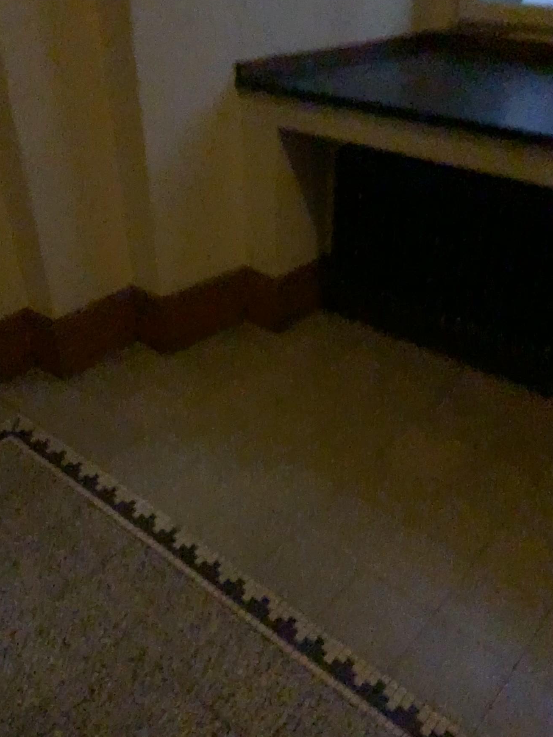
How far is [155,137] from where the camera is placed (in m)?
2.17

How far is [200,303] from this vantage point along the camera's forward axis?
256cm

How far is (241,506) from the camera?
6.16 ft

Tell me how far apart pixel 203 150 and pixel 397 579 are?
1504 millimetres

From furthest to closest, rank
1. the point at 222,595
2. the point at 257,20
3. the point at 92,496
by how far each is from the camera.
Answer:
the point at 257,20, the point at 92,496, the point at 222,595

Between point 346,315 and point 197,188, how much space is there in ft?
2.59

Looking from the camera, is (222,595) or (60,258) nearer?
(222,595)

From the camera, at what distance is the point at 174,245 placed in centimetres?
241

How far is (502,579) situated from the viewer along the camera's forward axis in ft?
5.51

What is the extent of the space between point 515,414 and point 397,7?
165 centimetres

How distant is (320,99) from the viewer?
230 centimetres

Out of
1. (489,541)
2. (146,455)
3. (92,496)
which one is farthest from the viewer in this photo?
(146,455)

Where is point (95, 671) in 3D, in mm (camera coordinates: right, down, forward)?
(-390, 653, 1475)

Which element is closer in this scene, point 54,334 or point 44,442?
point 44,442

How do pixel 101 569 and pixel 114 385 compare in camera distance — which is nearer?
pixel 101 569

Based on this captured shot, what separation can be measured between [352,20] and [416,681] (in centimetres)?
223

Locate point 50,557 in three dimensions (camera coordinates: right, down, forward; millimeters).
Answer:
(-572, 479, 1728)

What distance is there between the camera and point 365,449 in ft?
6.80

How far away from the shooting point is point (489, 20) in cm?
276

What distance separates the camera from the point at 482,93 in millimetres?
2535

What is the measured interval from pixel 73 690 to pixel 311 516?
719 millimetres

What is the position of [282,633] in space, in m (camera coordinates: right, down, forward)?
(0.01, 0.60, 1.55)

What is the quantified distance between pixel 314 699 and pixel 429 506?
66 cm
